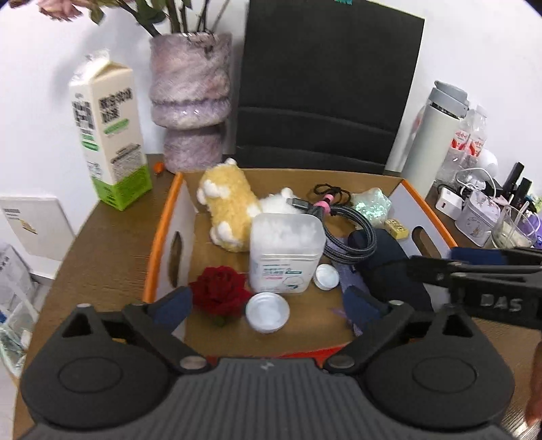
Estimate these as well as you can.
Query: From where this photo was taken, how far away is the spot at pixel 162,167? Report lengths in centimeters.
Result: 41.9 centimeters
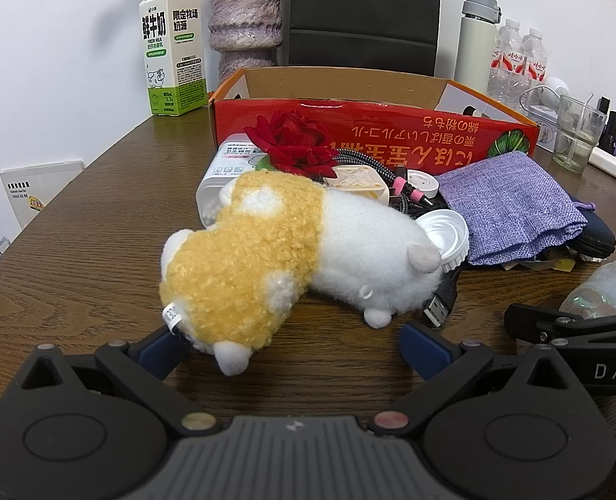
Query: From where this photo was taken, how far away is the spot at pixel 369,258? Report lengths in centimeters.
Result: 14.3 centimeters
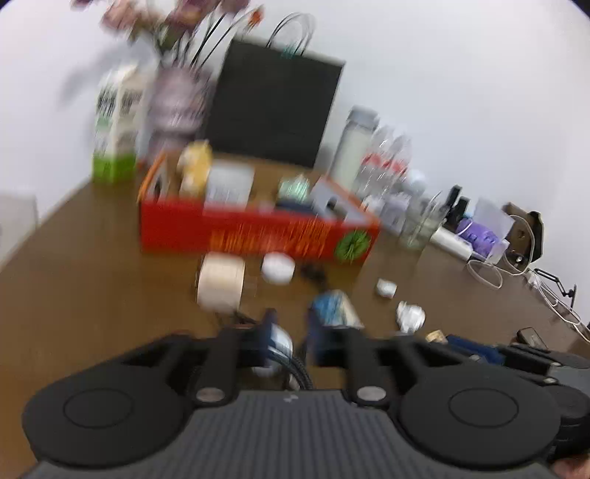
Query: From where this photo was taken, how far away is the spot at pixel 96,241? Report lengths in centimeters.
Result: 28.7 centimeters
